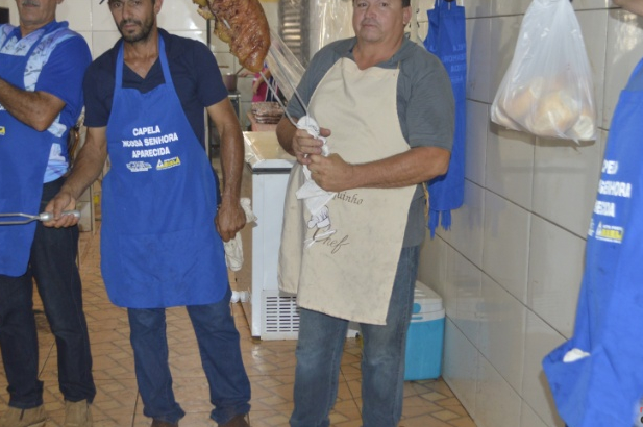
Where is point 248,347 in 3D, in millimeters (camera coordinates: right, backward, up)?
(-392, -4602, -718)

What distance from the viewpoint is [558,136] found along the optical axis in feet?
8.06

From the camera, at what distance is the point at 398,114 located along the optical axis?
287 cm

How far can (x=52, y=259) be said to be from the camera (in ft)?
10.7

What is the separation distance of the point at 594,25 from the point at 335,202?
0.98 metres

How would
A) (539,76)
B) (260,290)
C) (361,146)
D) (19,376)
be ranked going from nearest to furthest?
(539,76)
(361,146)
(19,376)
(260,290)

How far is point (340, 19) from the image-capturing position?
5372 mm

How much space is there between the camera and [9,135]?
316 centimetres

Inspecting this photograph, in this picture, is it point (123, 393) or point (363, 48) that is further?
point (123, 393)

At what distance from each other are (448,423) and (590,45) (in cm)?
178

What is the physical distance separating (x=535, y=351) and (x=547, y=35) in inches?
43.2

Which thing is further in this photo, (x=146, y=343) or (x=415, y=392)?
(x=415, y=392)

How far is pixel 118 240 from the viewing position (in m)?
3.14

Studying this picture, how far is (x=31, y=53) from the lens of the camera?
10.4ft

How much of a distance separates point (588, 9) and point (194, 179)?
4.70 ft

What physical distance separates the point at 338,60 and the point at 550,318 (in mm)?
1118

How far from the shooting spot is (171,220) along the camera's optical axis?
3109 millimetres

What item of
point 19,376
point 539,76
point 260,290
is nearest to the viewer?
point 539,76

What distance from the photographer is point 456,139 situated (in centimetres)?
370

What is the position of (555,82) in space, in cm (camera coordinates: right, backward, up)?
(64, -241, 36)

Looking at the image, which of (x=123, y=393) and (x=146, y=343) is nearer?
(x=146, y=343)

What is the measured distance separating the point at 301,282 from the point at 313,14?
3021mm

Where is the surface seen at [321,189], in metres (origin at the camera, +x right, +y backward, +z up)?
(0.00, -2.89, 0.08)
